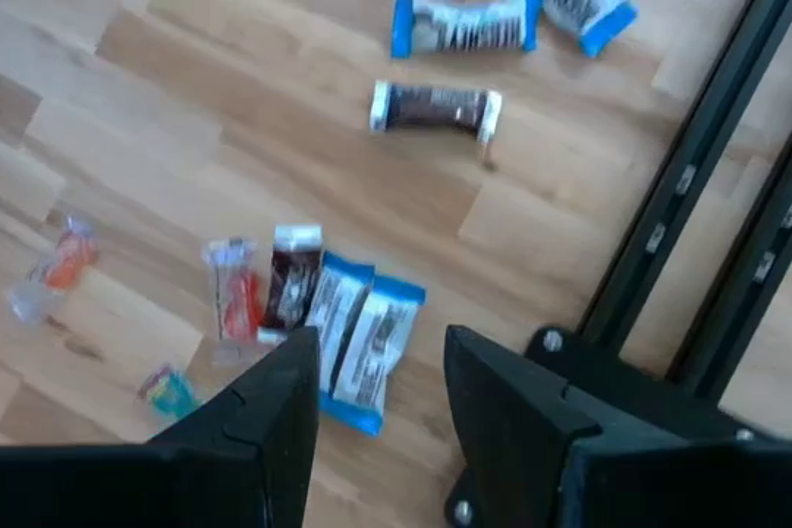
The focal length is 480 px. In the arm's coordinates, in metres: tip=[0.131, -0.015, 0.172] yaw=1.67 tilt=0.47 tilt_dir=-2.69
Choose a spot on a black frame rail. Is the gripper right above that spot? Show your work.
Black frame rail: pixel (632, 258)
Going straight down, the gripper lands at: (413, 318)
Gap right in the picture: about 0.123 m
Gap up in the picture: about 0.034 m
Picture right, in the arm's axes = (cos(yaw), sin(yaw)) = (cos(1.67), sin(1.67)) = (-0.099, 0.995)
Picture up, in the arm's axes = (-sin(yaw), cos(yaw)) = (-0.995, -0.099)
Move = gap right * picture right + gap up * picture up = 0.123 * (-0.099, 0.995) + 0.034 * (-0.995, -0.099) = (-0.046, 0.119) m
Goal = tip + move = (0.131, -0.015) + (-0.046, 0.119) = (0.085, 0.104) m
Distance to move = sqrt((-0.046)^2 + 0.119^2) = 0.128 m
Lined up (within 0.02 m)? 0.128 >= 0.02, so no
